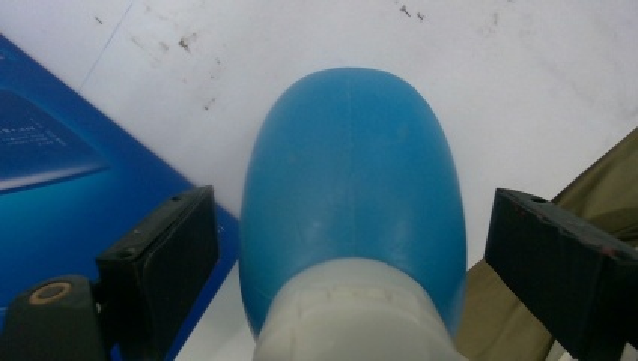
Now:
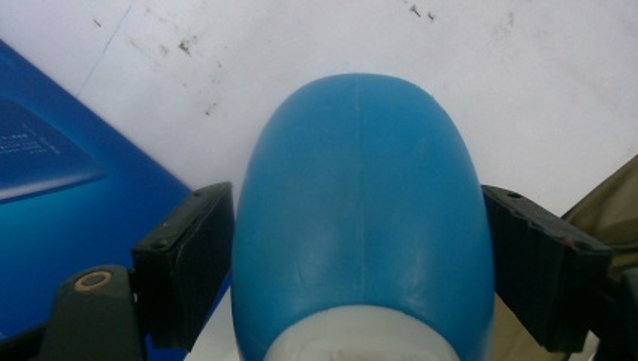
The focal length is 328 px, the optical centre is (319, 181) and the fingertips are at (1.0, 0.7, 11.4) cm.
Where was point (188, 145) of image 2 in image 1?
[188, 138]
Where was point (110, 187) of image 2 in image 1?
[113, 178]
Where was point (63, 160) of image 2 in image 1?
[69, 152]
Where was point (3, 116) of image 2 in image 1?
[11, 109]
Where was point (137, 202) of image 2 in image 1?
[140, 192]
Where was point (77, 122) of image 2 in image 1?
[80, 116]
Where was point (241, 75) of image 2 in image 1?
[239, 72]
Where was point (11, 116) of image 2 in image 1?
[18, 110]
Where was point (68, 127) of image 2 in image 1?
[71, 120]
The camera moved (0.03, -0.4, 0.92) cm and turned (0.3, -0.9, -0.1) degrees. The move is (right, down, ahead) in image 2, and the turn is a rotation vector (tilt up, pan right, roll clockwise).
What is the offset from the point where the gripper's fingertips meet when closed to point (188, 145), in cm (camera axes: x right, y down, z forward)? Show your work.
Match in image 1: (188, 138)
Lens distortion: small
Without the rotation = (188, 138) rotated by (-0.3, 0.9, 0.1) degrees = (194, 140)
Parallax in x = 194 - 188 = 6 px, too small to triangulate
Depth ~ 21.5 cm
Right of the camera = (x - centre x) * depth / focal length = (188 - 319) * 21.5 / 328 = -8.6 cm
Down from the camera = (y - centre y) * depth / focal length = (145 - 181) * 21.5 / 328 = -2.4 cm
Offset = (right, down, depth) - fingertips = (-8.6, -2.4, 21.5) - (1.0, 0.7, 11.4) = (-9.6, -3.1, 10.1) cm
Between the fingers? no
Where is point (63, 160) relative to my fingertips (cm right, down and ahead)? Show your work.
Match in image 1: (69, 152)
Lens distortion: small
Without the rotation = (69, 152) rotated by (-0.3, 0.9, 0.1) degrees = (77, 154)
Parallax in x = 77 - 63 = 14 px
Pixels from centre = 77 - 319 = -242 px
Depth = (focal length * move right - pixels from centre * move ahead) / parallax = (328 * 0.03 - (-242) * 0.92) / 14 = (9.84 - (-222.64)) / 14 = 232.48 / 14 = 16.6 cm
Right of the camera = (x - centre x) * depth / focal length = (63 - 319) * 16.6 / 328 = -13.0 cm
Down from the camera = (y - centre y) * depth / focal length = (160 - 181) * 16.6 / 328 = -1.1 cm
Offset = (right, down, depth) - fingertips = (-13.0, -1.1, 16.6) - (1.0, 0.7, 11.4) = (-14.0, -1.8, 5.2) cm
Between the fingers? no
